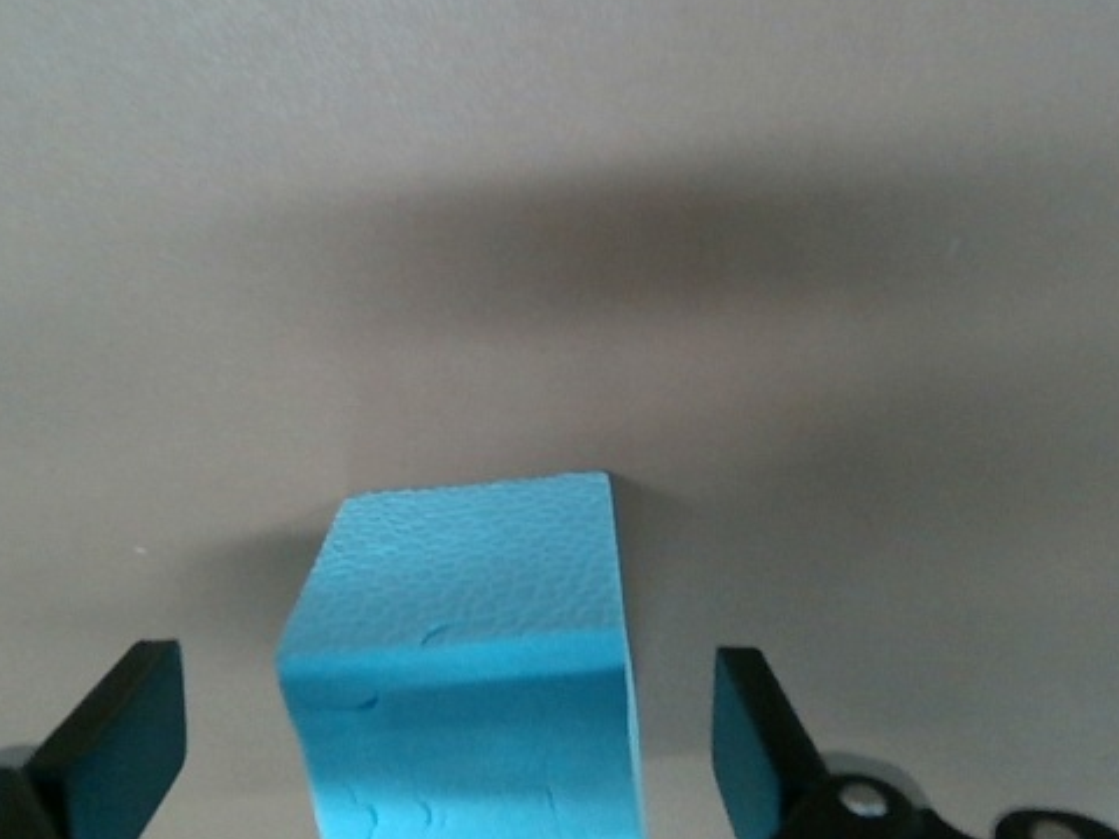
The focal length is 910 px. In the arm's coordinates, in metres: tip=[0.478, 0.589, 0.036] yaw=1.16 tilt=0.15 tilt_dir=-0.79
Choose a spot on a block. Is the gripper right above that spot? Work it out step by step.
Block: pixel (455, 644)
Where the gripper would land: (456, 667)
Gap right in the image ≈ 0.002 m
Gap up in the image ≈ 0.013 m
Image right, in the arm's axes = (cos(yaw), sin(yaw)) = (cos(1.16), sin(1.16)) = (0.399, 0.917)
Image up, in the arm's axes = (-sin(yaw), cos(yaw)) = (-0.917, 0.399)
Move = gap right · image right + gap up · image up = 0.002 · (0.399, 0.917) + 0.013 · (-0.917, 0.399) = (-0.011, 0.007) m
Goal = tip + move = (0.478, 0.589) + (-0.011, 0.007) = (0.467, 0.596) m
Length of the move = √((-0.011)² + 0.007²) = 0.013 m
Lined up (within 0.02 m)? 0.013 < 0.02, so yes
